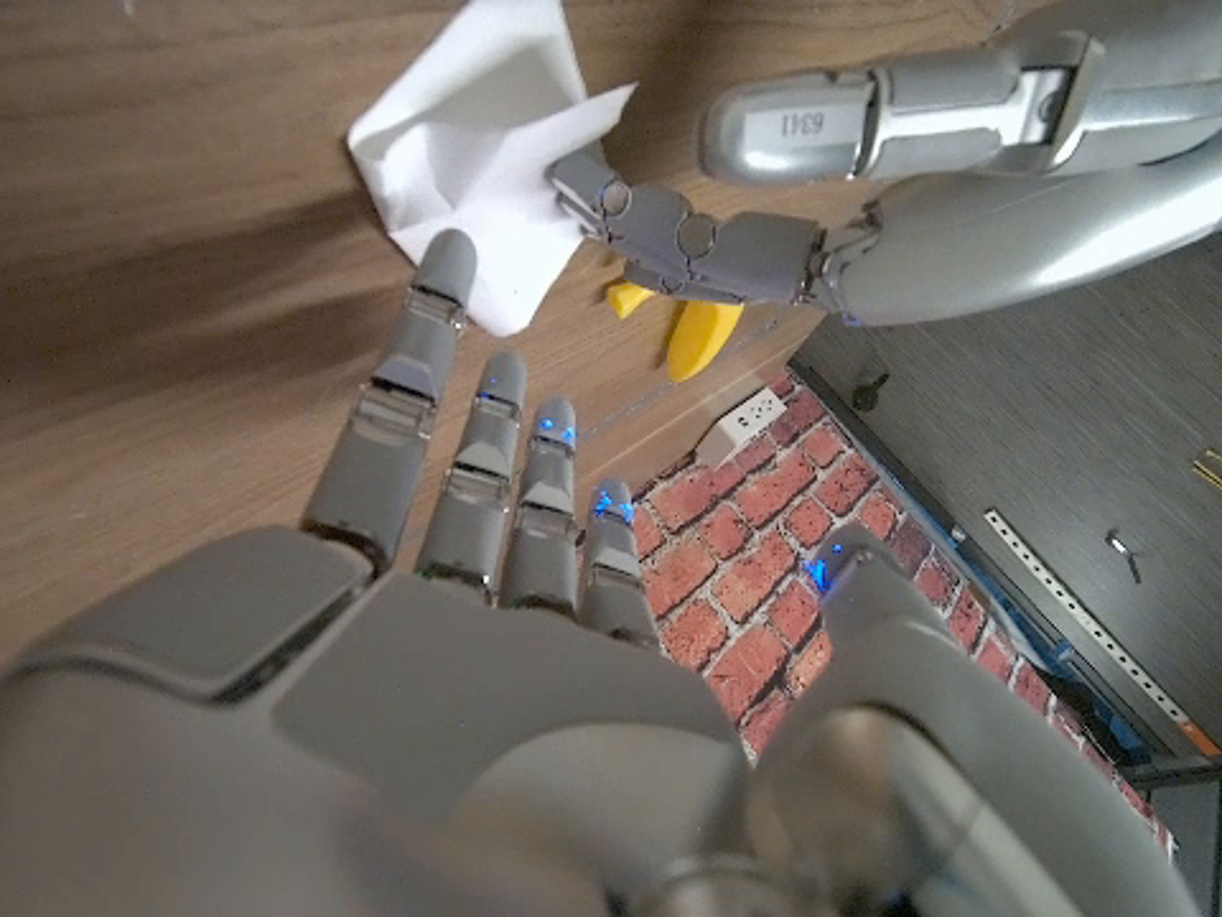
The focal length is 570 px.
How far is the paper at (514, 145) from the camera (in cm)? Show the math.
Real size ≈ 7.5 cm
Endpoints: (409, 257), (579, 78)
Size in pixels = √((579 − 409)² + (257 − 78)²) = 247 px
Depth = focal length × real size ÷ size in pixels = 570 × 7.5 ÷ 247 = 17.3 cm
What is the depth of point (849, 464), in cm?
99.9
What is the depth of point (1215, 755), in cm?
158.7
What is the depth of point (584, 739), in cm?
6.2
